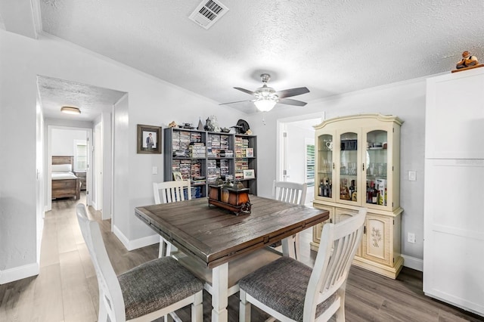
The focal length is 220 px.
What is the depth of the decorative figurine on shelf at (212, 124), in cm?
388.2
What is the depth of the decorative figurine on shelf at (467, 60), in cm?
189.3
